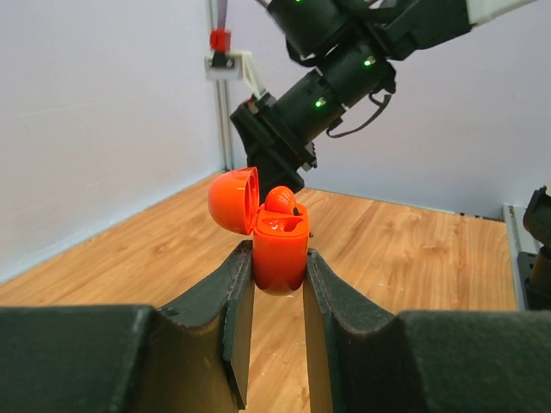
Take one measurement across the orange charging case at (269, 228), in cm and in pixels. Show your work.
Real size ≈ 4.7 cm
Opposite edges: (232, 171), (303, 279)
Size in the image = sqrt((303 - 232)^2 + (279 - 171)^2) = 129 px
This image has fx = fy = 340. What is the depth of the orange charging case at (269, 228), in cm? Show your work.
Distance from the camera = focal length * real size / size in the image = 340 * 4.7 / 129 = 12.4 cm
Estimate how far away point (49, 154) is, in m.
0.581
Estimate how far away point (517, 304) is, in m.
0.455
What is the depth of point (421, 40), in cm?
29.3
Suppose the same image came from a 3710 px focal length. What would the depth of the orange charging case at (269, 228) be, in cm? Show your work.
Distance from the camera = focal length * real size / size in the image = 3710 * 4.7 / 129 = 135.2 cm
